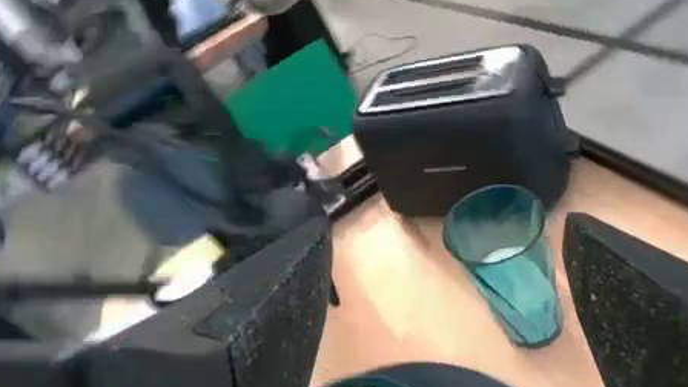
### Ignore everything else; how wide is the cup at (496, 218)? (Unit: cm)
about 7.2 centimeters

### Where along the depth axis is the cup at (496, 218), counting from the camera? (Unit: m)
about 0.462 meters

